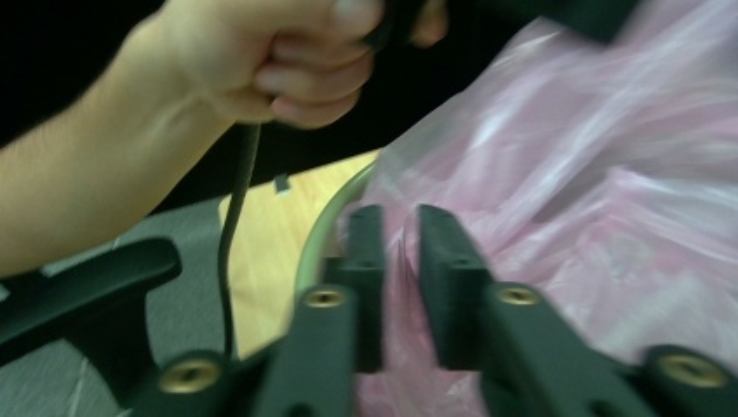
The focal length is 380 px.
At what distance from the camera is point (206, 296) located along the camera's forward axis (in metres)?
1.283

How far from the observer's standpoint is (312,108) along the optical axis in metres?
0.171

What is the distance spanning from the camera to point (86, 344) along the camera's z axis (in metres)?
0.448

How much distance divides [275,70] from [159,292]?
4.538 feet

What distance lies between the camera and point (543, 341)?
2.18 inches

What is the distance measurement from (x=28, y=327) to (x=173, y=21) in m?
0.406

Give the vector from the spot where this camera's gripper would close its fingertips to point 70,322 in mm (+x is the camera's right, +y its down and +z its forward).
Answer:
(-335, 118, 299)

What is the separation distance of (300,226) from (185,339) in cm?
92.5

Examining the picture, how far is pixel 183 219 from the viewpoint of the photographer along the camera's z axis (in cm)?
157.8

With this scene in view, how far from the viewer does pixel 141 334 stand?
19.29 inches

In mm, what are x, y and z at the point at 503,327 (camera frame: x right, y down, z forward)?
(21, 19, 60)

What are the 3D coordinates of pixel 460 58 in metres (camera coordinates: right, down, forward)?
(0.348, -0.568, 1.423)

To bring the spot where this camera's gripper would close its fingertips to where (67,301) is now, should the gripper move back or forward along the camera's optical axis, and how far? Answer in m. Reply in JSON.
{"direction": "forward", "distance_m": 0.300}

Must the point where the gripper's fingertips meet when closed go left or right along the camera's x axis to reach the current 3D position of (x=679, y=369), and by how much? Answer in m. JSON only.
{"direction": "right", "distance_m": 0.035}

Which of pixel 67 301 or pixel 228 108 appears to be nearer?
pixel 228 108

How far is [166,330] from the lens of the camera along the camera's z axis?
1198mm

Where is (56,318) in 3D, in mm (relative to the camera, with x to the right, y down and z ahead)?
(-332, 118, 400)

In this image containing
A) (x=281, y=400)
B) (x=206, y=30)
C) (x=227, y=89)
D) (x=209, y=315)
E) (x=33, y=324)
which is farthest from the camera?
(x=209, y=315)

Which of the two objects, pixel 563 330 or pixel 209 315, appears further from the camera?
pixel 209 315

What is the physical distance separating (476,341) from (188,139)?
20.0cm

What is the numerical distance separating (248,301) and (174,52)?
0.281 meters

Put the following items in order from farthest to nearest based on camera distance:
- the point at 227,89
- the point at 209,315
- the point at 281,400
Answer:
the point at 209,315, the point at 227,89, the point at 281,400

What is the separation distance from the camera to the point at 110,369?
48.3 centimetres

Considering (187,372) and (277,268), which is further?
(277,268)

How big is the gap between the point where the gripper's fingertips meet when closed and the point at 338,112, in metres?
0.087

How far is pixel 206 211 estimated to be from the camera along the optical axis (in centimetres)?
160.4
